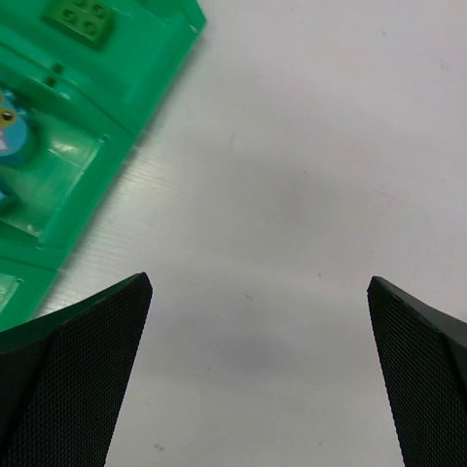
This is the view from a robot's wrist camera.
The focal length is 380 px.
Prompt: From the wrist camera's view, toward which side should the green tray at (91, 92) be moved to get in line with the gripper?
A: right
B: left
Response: A

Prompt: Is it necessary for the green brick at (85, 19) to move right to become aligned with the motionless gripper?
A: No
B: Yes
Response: B

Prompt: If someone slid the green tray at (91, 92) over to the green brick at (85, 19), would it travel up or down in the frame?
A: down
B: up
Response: B

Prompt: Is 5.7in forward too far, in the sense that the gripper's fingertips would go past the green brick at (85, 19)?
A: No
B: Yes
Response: A

